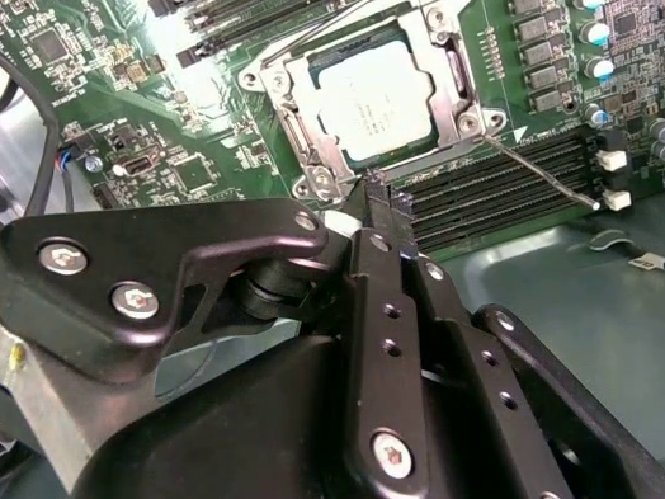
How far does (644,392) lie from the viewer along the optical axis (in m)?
0.161

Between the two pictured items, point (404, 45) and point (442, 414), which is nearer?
point (442, 414)

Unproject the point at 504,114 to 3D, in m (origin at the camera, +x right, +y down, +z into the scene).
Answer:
(0.076, -0.059, 0.219)

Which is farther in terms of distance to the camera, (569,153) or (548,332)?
(569,153)

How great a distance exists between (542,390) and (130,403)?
7.8cm

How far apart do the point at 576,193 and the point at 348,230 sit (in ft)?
0.506

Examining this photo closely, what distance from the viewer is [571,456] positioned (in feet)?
0.309

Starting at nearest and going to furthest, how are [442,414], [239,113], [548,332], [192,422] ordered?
1. [192,422]
2. [442,414]
3. [548,332]
4. [239,113]

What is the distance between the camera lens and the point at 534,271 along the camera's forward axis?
9.24 inches

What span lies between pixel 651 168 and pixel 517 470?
214 mm

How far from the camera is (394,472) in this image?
61 millimetres

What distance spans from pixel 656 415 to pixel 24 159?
292 millimetres

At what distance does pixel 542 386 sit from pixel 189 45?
0.188 meters

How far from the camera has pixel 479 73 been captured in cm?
21.1

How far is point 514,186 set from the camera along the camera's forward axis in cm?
23.6

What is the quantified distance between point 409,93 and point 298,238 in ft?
0.421

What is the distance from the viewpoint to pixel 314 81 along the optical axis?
0.210 metres

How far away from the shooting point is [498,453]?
0.237 feet

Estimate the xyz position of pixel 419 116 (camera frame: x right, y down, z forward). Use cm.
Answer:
(3.7, -5.7, 21.4)

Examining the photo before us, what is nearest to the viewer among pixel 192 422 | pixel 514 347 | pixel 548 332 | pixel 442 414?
pixel 192 422

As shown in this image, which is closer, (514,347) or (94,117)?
(514,347)

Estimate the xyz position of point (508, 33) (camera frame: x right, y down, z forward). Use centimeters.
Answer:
(7.2, -8.8, 20.3)

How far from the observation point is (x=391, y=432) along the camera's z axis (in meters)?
0.066
